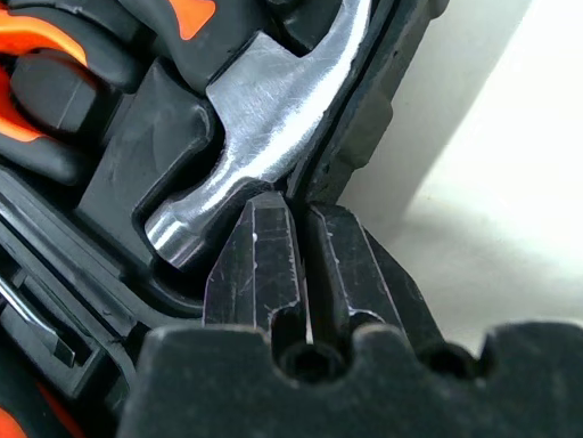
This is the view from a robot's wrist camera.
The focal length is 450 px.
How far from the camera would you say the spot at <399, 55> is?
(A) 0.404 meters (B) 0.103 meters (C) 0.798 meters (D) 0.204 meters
(B)
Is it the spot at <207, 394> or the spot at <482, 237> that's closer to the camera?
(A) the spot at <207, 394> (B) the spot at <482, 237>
(A)
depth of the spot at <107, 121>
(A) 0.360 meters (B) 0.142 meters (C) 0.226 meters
(B)
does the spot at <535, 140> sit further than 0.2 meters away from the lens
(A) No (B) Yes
(A)
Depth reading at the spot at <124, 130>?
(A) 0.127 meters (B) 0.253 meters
(A)
